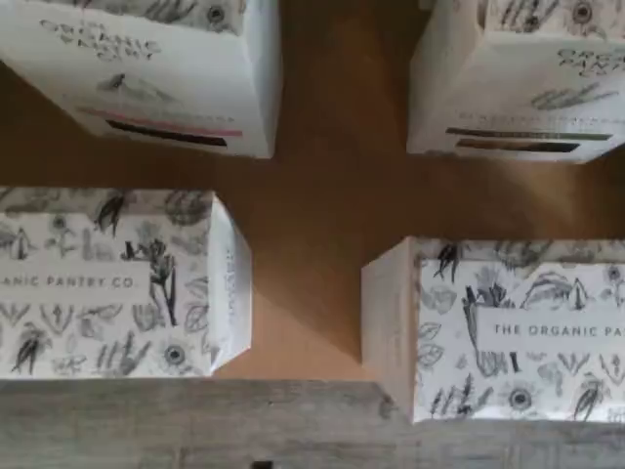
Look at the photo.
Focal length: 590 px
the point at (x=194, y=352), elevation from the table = 182 mm
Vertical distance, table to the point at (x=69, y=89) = 89 mm
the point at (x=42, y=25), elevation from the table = 154 mm
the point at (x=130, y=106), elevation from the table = 79 mm
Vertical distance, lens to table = 385 mm
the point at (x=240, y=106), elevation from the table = 99 mm
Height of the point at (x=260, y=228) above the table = 0 mm
